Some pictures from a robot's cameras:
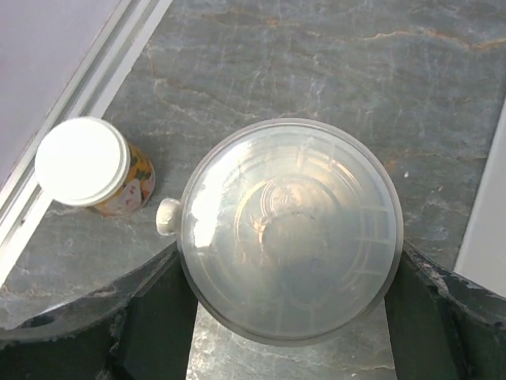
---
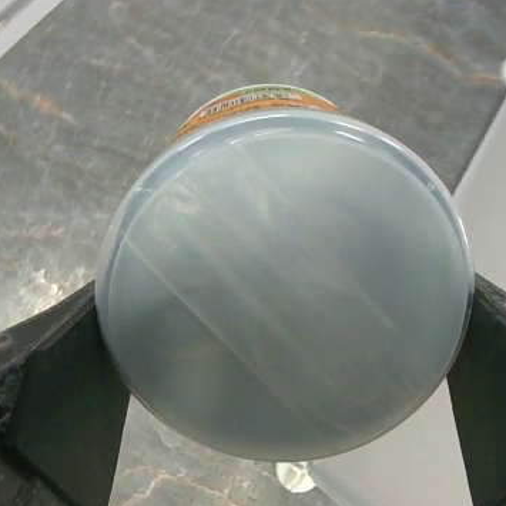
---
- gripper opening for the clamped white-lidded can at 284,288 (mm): 74
